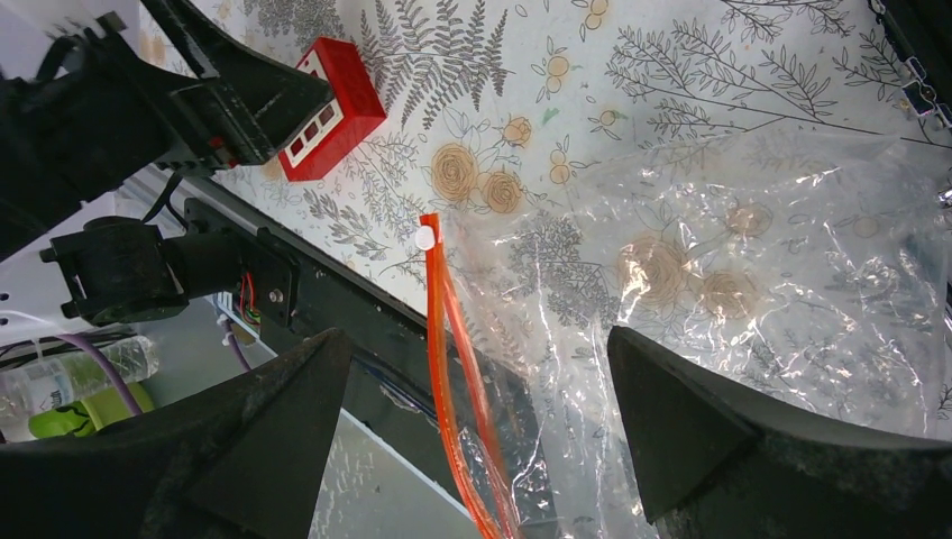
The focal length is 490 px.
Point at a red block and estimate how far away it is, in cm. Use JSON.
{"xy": [351, 117], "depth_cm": 33.9}
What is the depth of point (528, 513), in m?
0.36
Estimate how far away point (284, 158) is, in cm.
38.3
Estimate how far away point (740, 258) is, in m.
0.24
